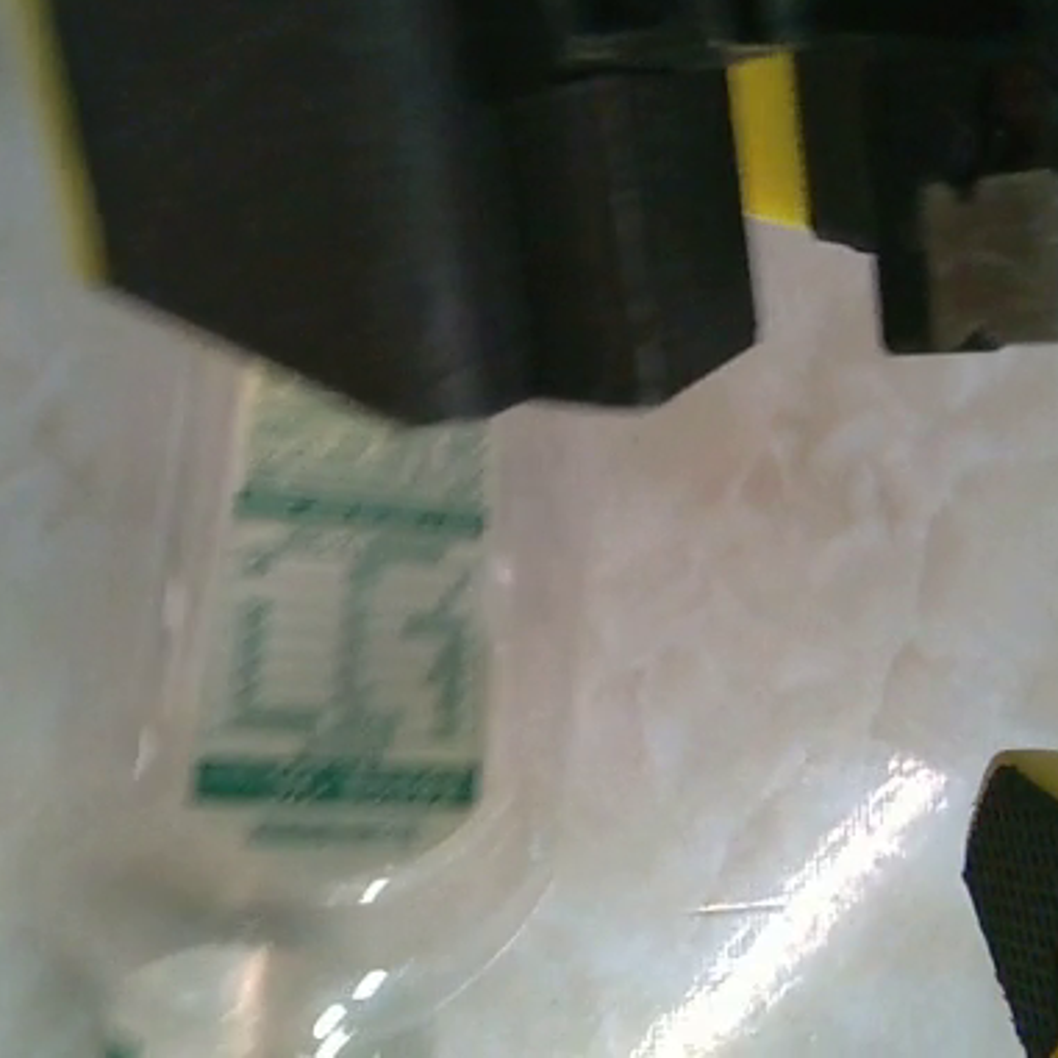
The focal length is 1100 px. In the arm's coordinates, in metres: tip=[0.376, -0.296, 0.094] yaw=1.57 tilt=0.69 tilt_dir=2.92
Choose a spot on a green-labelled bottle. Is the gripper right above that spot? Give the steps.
Green-labelled bottle: at (342, 698)
Going straight down, the gripper lands at: (338, 728)
Gap right in the image ≈ 0.001 m
Gap up in the image ≈ 0.004 m
Image right, in the arm's axes = (cos(yaw), sin(yaw)) = (cos(1.57), sin(1.57)) = (0.001, 1.000)
Image up, in the arm's axes = (-sin(yaw), cos(yaw)) = (-1.000, 0.001)
Move = gap right * image right + gap up * image up = 0.001 * (0.001, 1.000) + 0.004 * (-1.000, 0.001) = (-0.004, 0.001) m
New position = tip + move = (0.376, -0.296) + (-0.004, 0.001) = (0.372, -0.295) m
Distance to move = sqrt((-0.004)^2 + 0.001^2) = 0.004 m
Lined up (within 0.02 m)? 0.004 < 0.02, so yes
